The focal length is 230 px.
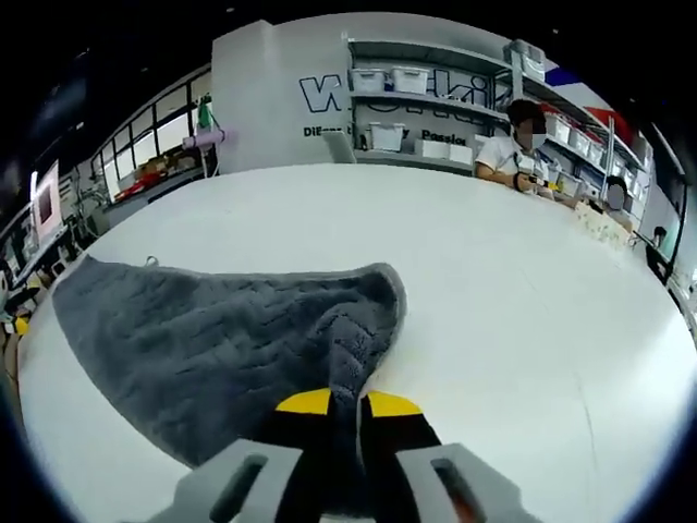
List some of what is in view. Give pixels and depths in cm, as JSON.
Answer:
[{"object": "towel", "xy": [218, 350], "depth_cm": 12.2}]

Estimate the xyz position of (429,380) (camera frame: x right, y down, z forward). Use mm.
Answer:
(51, 64, 130)

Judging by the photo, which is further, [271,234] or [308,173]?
[308,173]

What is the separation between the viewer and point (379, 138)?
5.674 ft

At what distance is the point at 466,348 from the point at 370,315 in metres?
0.082

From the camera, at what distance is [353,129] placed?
1.983 m

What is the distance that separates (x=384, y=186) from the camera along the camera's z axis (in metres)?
0.517

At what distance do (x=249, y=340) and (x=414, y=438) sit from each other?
10.9 centimetres

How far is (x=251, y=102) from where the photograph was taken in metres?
1.808

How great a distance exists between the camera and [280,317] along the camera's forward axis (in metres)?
0.142

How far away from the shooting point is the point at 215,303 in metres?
0.158

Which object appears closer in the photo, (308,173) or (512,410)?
(512,410)

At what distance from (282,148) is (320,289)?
2.623m

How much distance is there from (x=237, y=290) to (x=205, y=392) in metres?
0.092

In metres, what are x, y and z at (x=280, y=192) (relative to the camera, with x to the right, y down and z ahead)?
(-0.163, -0.208, 0.494)

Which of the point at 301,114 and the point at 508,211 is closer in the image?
the point at 508,211

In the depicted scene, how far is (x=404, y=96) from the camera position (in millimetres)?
1298

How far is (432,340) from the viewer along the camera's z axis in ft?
0.513
